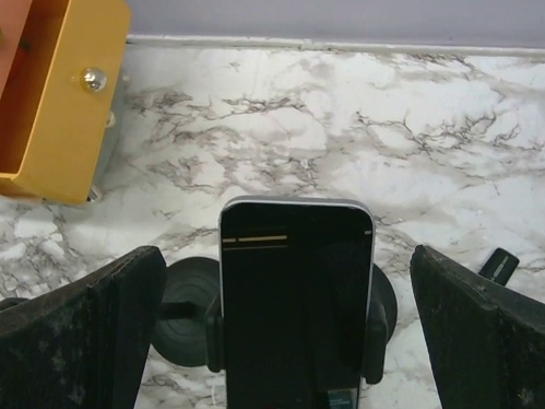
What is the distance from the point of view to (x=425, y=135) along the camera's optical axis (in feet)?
1.494

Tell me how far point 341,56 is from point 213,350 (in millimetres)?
398

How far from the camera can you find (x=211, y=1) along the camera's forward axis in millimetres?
498

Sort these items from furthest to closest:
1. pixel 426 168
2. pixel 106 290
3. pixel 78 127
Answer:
pixel 426 168 > pixel 78 127 > pixel 106 290

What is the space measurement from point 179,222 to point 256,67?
210mm

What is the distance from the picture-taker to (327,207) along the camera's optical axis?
187 mm

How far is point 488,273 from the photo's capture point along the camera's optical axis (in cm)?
39.3

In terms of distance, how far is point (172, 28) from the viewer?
567mm

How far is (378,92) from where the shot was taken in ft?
1.580

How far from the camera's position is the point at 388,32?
489mm

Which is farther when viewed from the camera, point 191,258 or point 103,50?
point 191,258

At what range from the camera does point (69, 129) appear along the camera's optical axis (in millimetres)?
389

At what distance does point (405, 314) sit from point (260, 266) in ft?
0.876

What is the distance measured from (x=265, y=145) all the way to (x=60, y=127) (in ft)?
0.694

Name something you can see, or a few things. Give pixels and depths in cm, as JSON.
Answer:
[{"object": "phone", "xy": [295, 323], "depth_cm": 20.8}]

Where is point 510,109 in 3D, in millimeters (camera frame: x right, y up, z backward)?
(256, 102, -441)

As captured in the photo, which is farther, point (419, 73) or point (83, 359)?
point (419, 73)

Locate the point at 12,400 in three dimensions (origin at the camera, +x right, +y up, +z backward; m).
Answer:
(-0.044, -0.034, -0.076)
